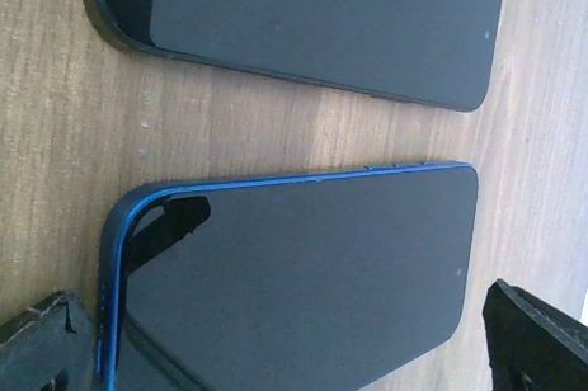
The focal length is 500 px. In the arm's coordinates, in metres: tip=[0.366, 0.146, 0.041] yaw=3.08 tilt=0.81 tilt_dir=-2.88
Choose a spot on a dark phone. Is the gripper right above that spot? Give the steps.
Dark phone: at (259, 297)
Going straight down, the gripper lands at: (219, 280)
Gap right in the image ≈ 0.011 m
Gap up in the image ≈ -0.008 m
Image right, in the arm's axes = (cos(yaw), sin(yaw)) = (cos(3.08), sin(3.08)) = (-0.998, 0.062)
Image up, in the arm's axes = (-sin(yaw), cos(yaw)) = (-0.062, -0.998)
Move = gap right × image right + gap up × image up = 0.011 × (-0.998, 0.062) + (-0.008) × (-0.062, -0.998) = (-0.010, 0.009) m
New position = tip + move = (0.366, 0.146) + (-0.010, 0.009) = (0.356, 0.155) m
Distance to move = √((-0.010)² + 0.009²) = 0.013 m
Lined up (within 0.02 m)? 0.013 < 0.02, so yes
